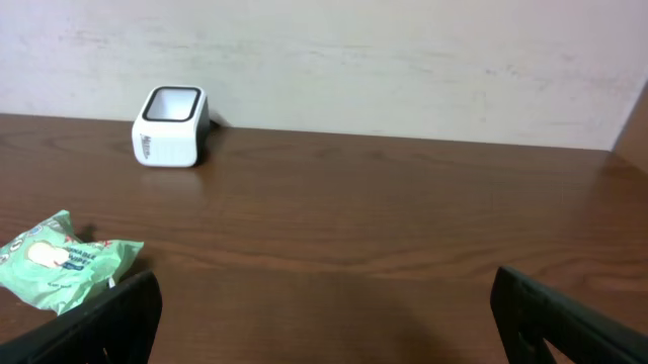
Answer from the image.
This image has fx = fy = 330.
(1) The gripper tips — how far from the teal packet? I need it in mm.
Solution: 264 mm
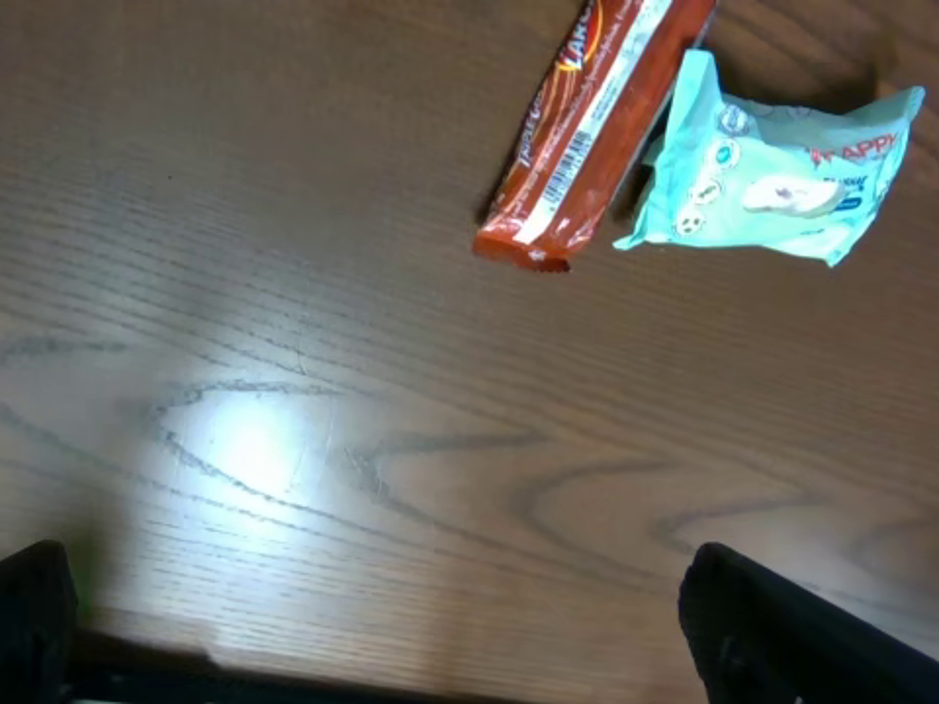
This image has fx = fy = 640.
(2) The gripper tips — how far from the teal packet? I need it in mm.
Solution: 256 mm
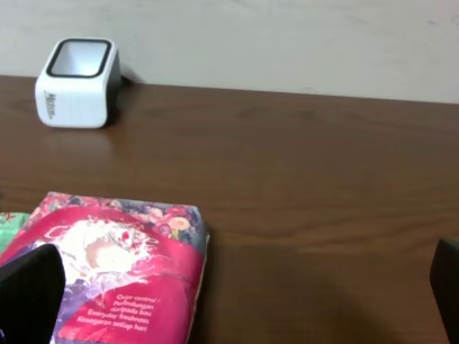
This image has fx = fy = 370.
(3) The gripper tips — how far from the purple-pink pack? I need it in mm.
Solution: 154 mm
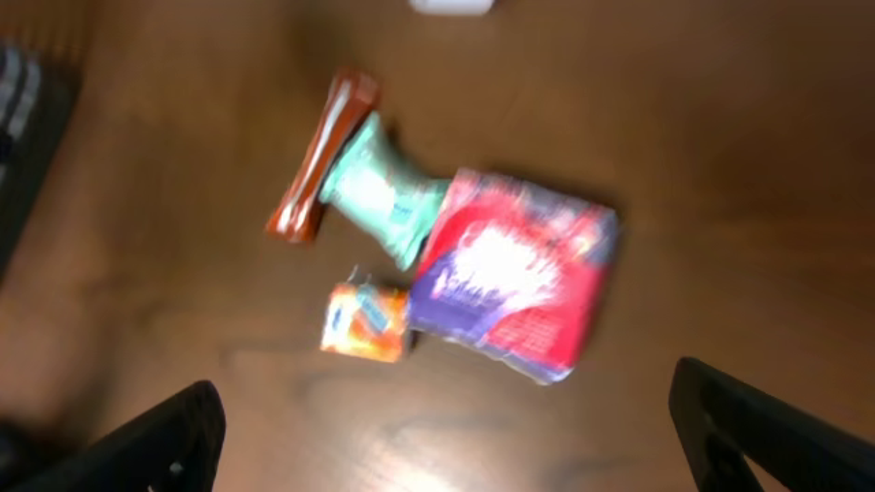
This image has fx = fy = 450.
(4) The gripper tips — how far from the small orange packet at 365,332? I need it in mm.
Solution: 284 mm
